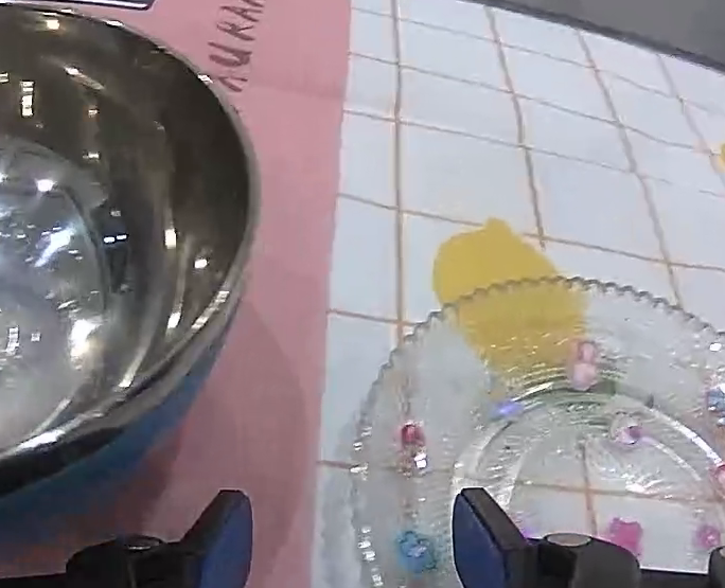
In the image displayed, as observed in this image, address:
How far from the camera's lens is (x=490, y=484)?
0.611 ft

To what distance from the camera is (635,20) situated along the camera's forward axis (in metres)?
1.367

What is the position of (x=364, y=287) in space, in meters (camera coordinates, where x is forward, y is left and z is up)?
(0.222, 0.000, 0.002)

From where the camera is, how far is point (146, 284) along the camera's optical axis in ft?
0.471

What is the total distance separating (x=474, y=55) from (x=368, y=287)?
15.7 cm

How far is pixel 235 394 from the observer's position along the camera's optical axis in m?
0.188

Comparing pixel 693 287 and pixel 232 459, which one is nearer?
pixel 232 459

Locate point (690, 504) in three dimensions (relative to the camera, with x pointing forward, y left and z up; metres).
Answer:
(0.195, -0.088, -0.056)

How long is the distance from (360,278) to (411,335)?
2.3 centimetres

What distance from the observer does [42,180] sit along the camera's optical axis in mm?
154

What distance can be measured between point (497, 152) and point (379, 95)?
4.8 cm

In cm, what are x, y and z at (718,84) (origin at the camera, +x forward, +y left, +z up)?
(39.1, -19.2, 11.5)

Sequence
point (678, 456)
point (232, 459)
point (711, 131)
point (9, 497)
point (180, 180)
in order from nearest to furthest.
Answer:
point (9, 497), point (180, 180), point (232, 459), point (678, 456), point (711, 131)

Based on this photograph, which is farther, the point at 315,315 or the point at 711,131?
the point at 711,131

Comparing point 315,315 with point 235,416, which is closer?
point 235,416

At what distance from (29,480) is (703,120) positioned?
34.6 cm

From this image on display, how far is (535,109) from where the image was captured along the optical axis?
0.312m

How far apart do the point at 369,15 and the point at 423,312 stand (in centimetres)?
17.4

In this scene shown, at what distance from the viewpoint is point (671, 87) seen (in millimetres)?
366

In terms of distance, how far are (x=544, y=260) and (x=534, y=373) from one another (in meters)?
0.048

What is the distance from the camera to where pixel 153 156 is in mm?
151

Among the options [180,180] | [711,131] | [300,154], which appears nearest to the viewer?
[180,180]

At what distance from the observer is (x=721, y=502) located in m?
0.198
